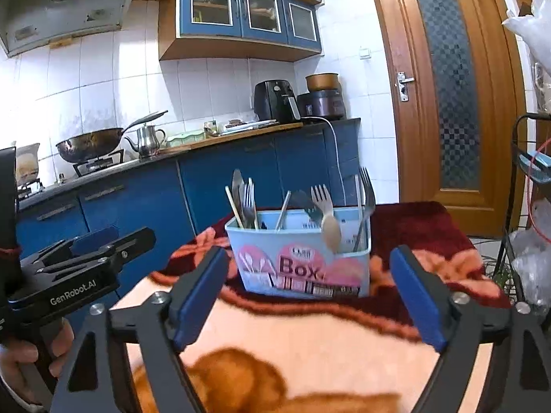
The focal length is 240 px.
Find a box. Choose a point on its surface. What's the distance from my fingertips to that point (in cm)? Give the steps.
Where the fingertips would meet: at (310, 250), depth ≈ 12.9 cm
Box: at (290, 261), depth ≈ 29.8 cm
Ahead = object depth − fingertip depth = 29.8 − 12.9 = 16.9 cm
Right of the fingertips ≈ -2.3 cm
Down from the fingertips ≈ 6.3 cm
Straight-line distance = √(ahead² + right² + down²) = √(16.9² + (-2.3)² + 6.3²) = 18.2 cm
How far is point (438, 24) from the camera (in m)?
1.05
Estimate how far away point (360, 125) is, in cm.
165.7
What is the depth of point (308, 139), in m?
1.28
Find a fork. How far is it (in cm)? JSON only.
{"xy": [370, 196], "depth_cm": 30.0}
